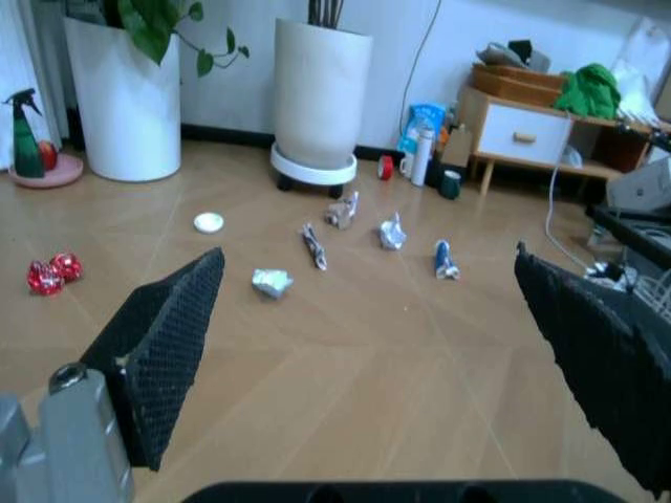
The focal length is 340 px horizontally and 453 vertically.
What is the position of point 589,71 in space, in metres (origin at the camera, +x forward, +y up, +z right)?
(1.795, 0.736, 1.406)

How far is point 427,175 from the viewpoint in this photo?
5.933 ft

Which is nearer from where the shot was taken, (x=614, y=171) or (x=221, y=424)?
(x=221, y=424)

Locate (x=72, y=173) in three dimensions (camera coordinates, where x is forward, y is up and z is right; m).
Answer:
(1.266, 0.226, -0.984)

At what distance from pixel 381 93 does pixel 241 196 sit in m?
0.942

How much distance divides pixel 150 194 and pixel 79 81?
0.383 m

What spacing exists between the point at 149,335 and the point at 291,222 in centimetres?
123.0

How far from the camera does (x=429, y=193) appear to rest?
1.742m

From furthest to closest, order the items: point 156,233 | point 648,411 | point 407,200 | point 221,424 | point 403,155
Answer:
point 403,155 → point 407,200 → point 156,233 → point 221,424 → point 648,411

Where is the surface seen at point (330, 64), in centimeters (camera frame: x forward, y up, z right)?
(127.3, 53.6, -0.1)

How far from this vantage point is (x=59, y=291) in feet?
2.753

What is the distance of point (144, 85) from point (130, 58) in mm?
78

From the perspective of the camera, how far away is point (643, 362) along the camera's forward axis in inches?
2.86

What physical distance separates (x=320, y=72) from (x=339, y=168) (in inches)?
12.32

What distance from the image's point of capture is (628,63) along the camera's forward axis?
202.2cm

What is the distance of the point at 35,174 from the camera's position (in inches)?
47.38

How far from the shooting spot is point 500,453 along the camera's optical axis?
68.9cm

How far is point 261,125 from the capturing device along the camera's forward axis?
184.2 cm

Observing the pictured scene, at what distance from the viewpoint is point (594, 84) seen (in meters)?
1.791

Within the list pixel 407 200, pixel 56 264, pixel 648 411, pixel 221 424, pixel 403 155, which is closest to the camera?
pixel 648 411

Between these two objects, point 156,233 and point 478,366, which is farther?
point 156,233

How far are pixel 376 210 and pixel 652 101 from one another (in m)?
2.084

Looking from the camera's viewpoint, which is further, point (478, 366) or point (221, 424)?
point (478, 366)
